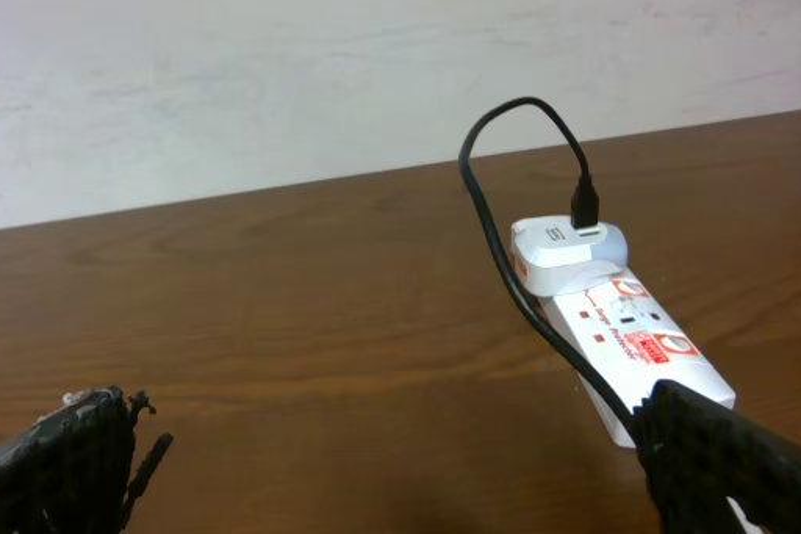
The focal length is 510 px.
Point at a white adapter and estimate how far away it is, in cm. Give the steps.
Location: (567, 259)
Opposite edges: (514, 260), (626, 247)
Size in the image = sqrt((626 - 514)**2 + (260 - 247)**2) = 113 px
Real size ~ 7.3 cm
Distance from the camera = focal length * real size / size in the image = 510 * 7.3 / 113 = 32.9 cm
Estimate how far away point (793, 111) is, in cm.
59.4
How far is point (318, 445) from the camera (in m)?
0.288
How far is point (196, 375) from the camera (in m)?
0.354
